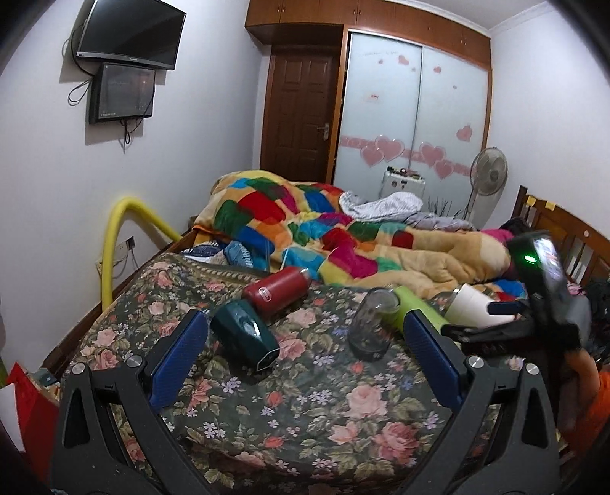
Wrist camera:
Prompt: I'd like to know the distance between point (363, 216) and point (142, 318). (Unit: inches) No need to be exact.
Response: Around 35 in.

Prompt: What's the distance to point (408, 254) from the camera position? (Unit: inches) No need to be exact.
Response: Around 29 in.

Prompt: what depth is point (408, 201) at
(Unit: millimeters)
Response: Around 1034 mm.

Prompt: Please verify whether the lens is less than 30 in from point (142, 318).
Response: Yep.

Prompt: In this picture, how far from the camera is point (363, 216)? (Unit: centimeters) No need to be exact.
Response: Around 99 cm.

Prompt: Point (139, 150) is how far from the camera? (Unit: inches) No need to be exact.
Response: Around 39 in.

